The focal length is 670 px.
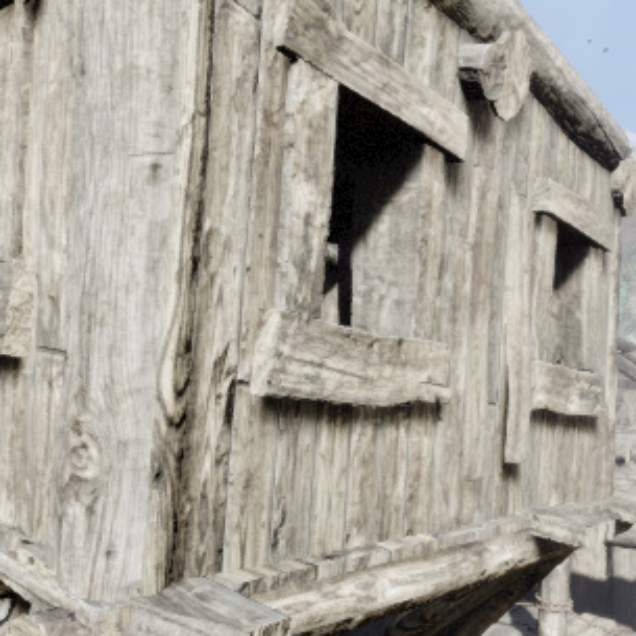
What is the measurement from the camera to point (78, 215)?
82.3 inches

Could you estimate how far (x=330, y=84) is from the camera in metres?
2.71

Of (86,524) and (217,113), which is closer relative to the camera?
(86,524)

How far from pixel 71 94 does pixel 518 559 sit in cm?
339

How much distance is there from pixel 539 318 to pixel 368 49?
7.27ft

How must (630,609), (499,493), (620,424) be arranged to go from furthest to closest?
(620,424), (630,609), (499,493)

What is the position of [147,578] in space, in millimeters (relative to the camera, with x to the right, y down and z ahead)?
(-520, 793, 1902)

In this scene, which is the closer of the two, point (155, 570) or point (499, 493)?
point (155, 570)

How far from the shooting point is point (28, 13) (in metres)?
2.52

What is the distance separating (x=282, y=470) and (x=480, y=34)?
2.56m

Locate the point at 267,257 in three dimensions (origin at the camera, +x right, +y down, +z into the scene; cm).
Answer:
(-19, -20, 248)

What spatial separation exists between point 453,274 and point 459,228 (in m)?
0.30

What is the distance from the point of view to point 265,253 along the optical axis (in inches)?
97.3

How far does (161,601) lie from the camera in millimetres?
1876

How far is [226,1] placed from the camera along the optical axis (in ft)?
7.69

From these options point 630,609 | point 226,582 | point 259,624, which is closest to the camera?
point 259,624

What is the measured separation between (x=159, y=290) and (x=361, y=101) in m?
1.36

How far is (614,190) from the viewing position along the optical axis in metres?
5.59

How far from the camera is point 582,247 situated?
5138 mm

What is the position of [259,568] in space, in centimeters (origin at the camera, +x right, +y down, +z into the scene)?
(-22, 93, 235)

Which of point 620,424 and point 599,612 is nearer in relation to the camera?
point 599,612

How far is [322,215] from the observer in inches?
104

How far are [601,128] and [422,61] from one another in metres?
2.37
